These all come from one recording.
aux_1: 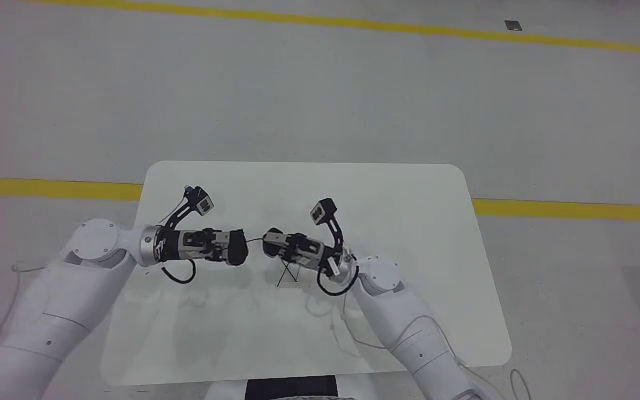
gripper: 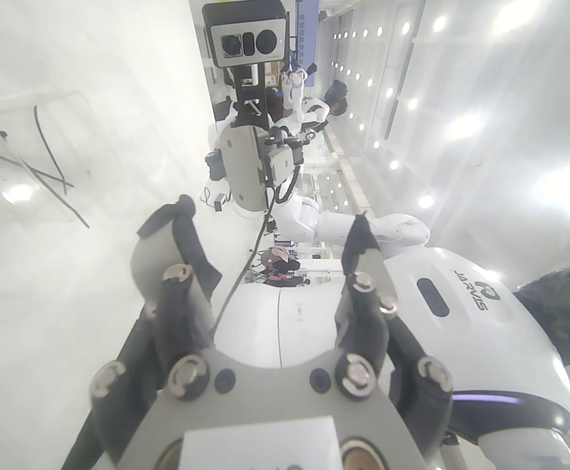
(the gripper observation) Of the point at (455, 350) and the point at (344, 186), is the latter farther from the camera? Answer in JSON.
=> {"result": true}
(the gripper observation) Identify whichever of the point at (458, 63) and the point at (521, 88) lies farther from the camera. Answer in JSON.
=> {"result": "point at (458, 63)"}
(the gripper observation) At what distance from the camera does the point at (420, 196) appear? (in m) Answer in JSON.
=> {"result_m": 4.71}
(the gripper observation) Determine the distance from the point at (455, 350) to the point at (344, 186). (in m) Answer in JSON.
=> {"result_m": 5.93}
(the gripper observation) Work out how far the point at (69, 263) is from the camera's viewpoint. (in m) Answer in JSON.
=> {"result_m": 0.24}
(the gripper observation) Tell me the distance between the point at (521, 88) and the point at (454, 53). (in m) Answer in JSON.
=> {"result_m": 1.34}
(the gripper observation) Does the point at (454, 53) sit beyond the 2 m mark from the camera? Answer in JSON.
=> {"result": true}
